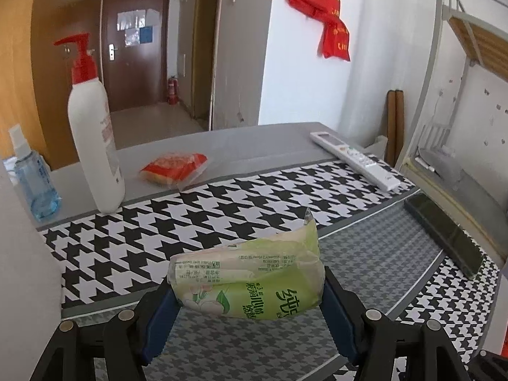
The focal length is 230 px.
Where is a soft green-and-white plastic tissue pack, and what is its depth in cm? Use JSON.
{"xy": [247, 287], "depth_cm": 9.6}
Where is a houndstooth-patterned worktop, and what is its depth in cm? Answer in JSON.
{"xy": [210, 212], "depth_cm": 24.2}
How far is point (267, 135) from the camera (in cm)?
41.5
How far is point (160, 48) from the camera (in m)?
2.570
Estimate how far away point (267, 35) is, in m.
0.941
